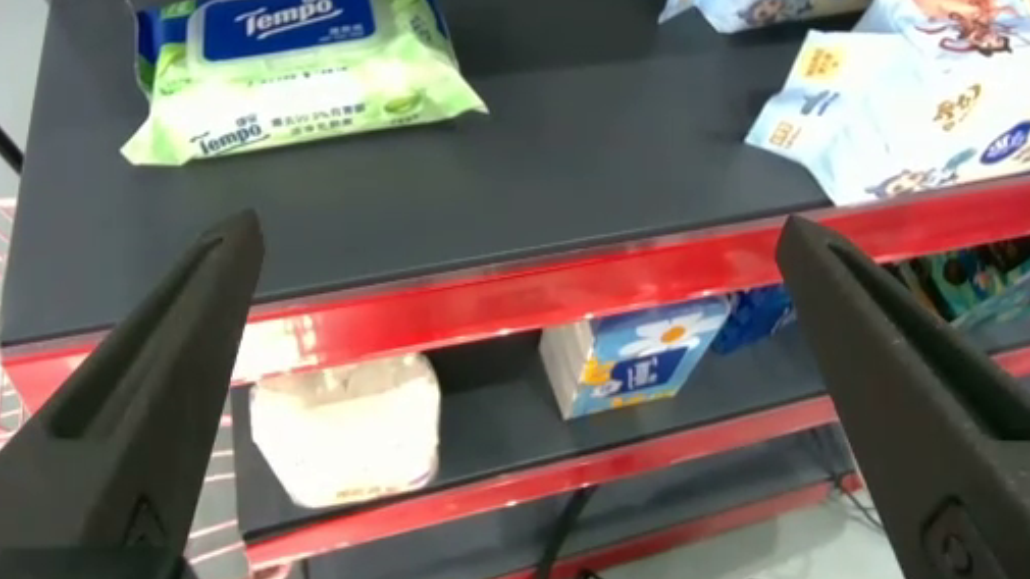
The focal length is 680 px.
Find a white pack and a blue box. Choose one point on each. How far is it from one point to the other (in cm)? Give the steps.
White pack: pixel (341, 429), depth ≈ 58.2 cm
Blue box: pixel (641, 347), depth ≈ 63.0 cm
Offset across the image ≈ 27.9 cm
Depth offset = 63.0 − 58.2 = 4.8 cm
Total distance = √(offset across the image² + depth offset²) = √(27.9² + 4.8²) = 28.3 cm
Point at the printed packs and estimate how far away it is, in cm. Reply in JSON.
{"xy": [935, 82], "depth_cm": 32.3}
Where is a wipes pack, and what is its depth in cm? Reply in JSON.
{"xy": [296, 62], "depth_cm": 37.0}
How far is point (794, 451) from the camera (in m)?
1.149
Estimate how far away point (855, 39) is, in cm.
33.2
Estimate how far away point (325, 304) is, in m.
0.347
